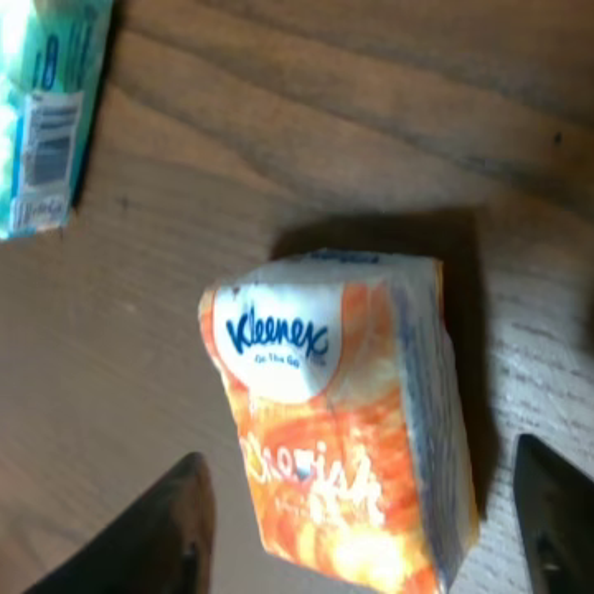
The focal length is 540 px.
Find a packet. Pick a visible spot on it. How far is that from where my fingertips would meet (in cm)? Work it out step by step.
Where the fingertips would meet: pixel (347, 491), depth ≈ 9.5 cm
Packet: pixel (329, 347), depth ≈ 10.2 cm
Ahead = object depth - fingertip depth = 10.2 - 9.5 = 0.7 cm
Right of the fingertips ≈ -0.3 cm
Down from the fingertips ≈ -2.5 cm
Total distance = sqrt(ahead^2 + right^2 + down^2) = sqrt(0.7^2 + (-0.3)^2 + (-2.5)^2) = 2.6 cm
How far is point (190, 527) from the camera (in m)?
0.083
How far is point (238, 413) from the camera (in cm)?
12.2
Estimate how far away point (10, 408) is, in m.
0.244
